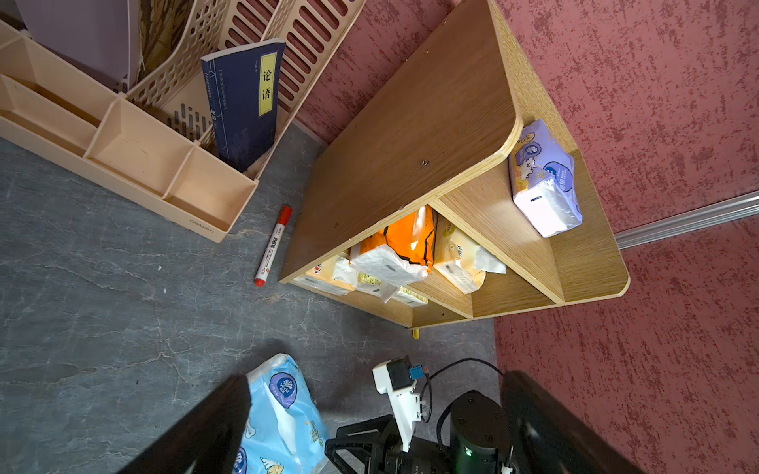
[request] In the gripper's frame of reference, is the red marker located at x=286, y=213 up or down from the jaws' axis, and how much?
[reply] Down: 3.8 in
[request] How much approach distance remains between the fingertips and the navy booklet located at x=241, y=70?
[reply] About 13.4 in
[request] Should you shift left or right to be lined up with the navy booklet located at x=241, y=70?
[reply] Left
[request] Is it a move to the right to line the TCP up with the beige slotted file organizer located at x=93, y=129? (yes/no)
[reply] No
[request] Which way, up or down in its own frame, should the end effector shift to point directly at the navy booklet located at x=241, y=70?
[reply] Up
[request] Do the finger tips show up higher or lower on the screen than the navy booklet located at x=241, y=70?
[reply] Lower
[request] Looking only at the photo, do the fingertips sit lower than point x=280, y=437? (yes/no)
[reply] No
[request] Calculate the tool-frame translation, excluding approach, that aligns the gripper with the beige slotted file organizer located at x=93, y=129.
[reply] Left: 12.5 in, then up: 2.1 in
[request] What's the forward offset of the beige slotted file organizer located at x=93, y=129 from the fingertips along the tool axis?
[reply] About 10.0 in
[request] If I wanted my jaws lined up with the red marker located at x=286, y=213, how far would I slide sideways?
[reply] Left: 6.4 in
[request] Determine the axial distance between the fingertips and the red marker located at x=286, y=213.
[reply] About 15.2 in
